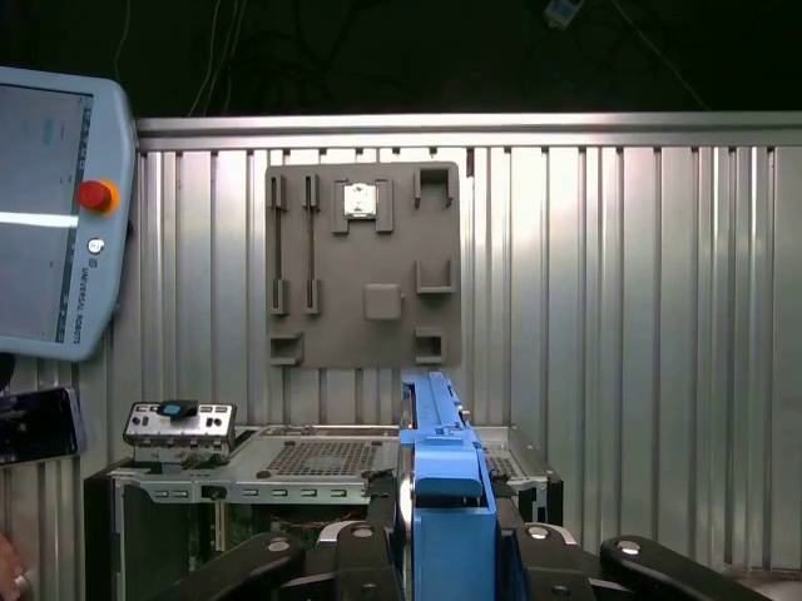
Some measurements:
- Measure the width of the grey parts tray from the image. I need it in centimetres. Tell me briefly.
- The grey parts tray has a width of 20 centimeters.
- As seen in the photo, which lies farther from the camera: the grey parts tray or the blue bracket? Answer in a sentence.
- Looking at the grey parts tray and the blue bracket, the one further back is the grey parts tray.
- camera to the phone distance pls
I need it in centimetres. Answer in a sentence.
- The picture puts the phone at a depth of 54 centimeters.
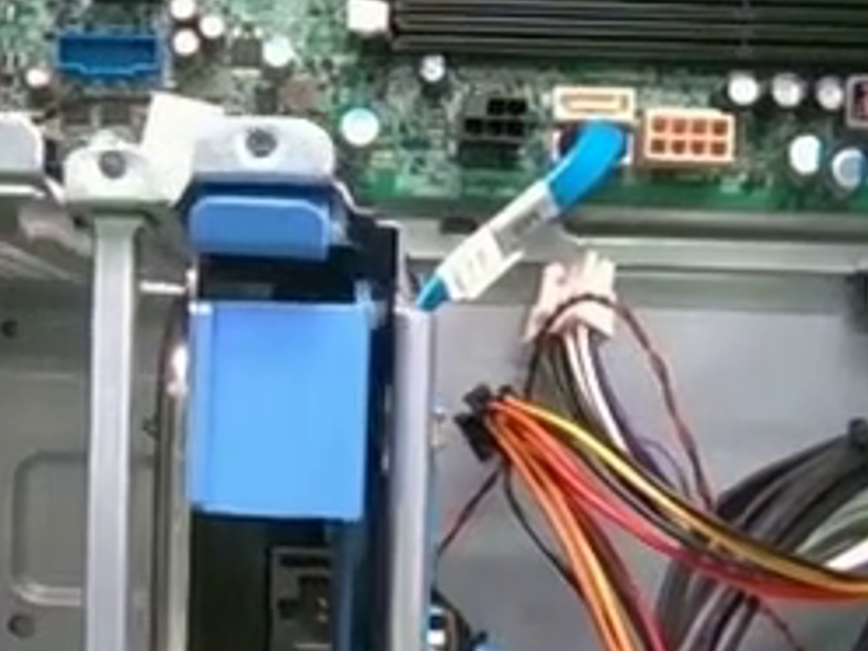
- Measure the width of the blue plastic latch seen at <278, 407> from the image. I need it in centimetres. Answer in a sentence.
- The blue plastic latch seen at <278, 407> has a width of 2 centimeters.
- camera to the blue plastic latch seen at <278, 407> distance pls
I need it in centimetres. Answer in a sentence.
- The picture puts the blue plastic latch seen at <278, 407> at a depth of 17 centimeters.
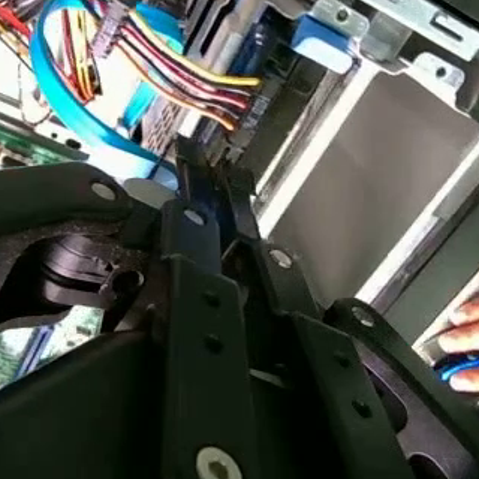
- camera to the blue plastic latch seen at <316, 39> distance pls
I need it in centimetres. Answer in a sentence.
- The picture puts the blue plastic latch seen at <316, 39> at a depth of 16 centimeters.
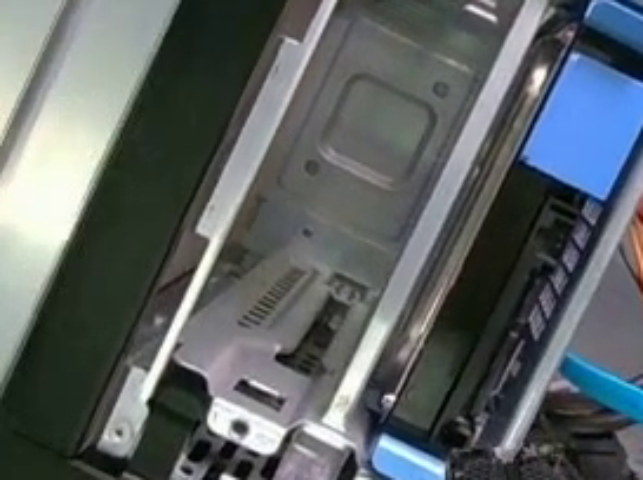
- camera to the blue plastic latch seen at <585, 132> distance pls
I need it in centimetres. Answer in a sentence.
- The picture puts the blue plastic latch seen at <585, 132> at a depth of 20 centimeters.
